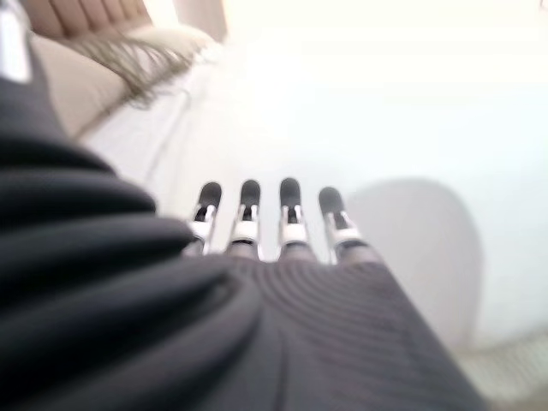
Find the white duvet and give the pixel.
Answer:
(360, 102)

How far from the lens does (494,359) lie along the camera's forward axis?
0.272 metres

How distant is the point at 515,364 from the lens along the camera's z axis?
0.893ft

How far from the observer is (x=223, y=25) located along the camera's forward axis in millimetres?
2654

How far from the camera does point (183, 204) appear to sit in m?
0.415

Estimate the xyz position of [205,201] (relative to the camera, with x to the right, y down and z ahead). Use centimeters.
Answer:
(-2.4, 0.0, 12.8)

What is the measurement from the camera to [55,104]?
628 mm

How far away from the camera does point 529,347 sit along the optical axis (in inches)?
10.77

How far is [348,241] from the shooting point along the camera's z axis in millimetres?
91

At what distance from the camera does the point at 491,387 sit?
10.75 inches
